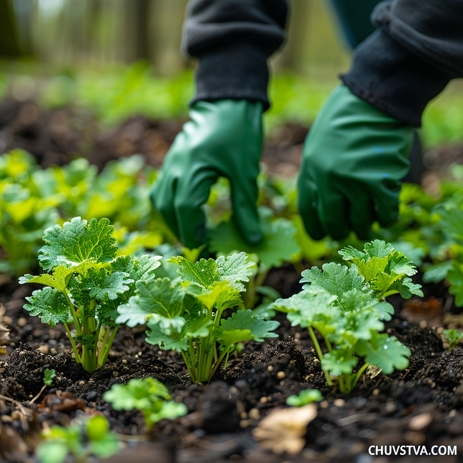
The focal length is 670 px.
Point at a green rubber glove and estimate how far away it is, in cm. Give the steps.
Position in the image: (352, 167)
Edge pixels: (337, 239), (365, 101)
Apparent size = √((365 - 337)² + (239 - 101)²) = 141 px
True size ≈ 14.1 cm
Depth = focal length · true size / apparent size = 670 · 14.1 / 141 = 67.0 cm
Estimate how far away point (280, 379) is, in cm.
47.9
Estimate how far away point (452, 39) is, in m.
0.64
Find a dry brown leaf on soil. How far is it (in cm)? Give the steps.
Position in the image: (285, 428)
Edge pixels: (259, 444), (316, 410)
Apparent size = √((316 - 259)² + (444 - 410)²) = 66 px
True size ≈ 4.1 cm
Depth = focal length · true size / apparent size = 670 · 4.1 / 66 = 41.6 cm
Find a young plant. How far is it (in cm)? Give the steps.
Position in the image: (198, 312)
Edge pixels: (117, 310), (277, 322)
Apparent size = √((277 - 117)² + (322 - 310)²) = 160 px
True size ≈ 11.5 cm
Depth = focal length · true size / apparent size = 670 · 11.5 / 160 = 48.2 cm
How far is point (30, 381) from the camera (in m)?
0.50
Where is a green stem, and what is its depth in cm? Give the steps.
Position in the image: (319, 353)
Edge pixels: (309, 326), (330, 385)
Apparent size = √((330 - 309)² + (385 - 326)²) = 63 px
True size ≈ 4.5 cm
Depth = focal length · true size / apparent size = 670 · 4.5 / 63 = 47.9 cm
